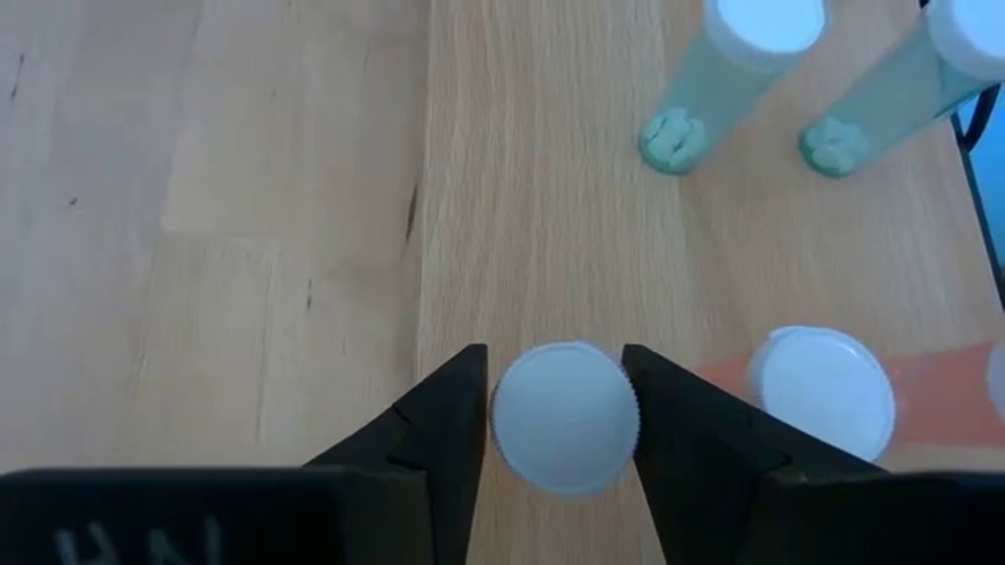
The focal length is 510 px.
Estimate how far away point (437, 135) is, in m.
0.173
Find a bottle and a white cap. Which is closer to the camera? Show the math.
Bottle: at (756, 38), depth ≈ 11.7 cm
White cap: at (562, 399), depth ≈ 9.4 cm
Compare the depths: 9.4 < 11.7
Closer to the camera: white cap
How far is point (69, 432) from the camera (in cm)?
17.6
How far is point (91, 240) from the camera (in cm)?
19.5
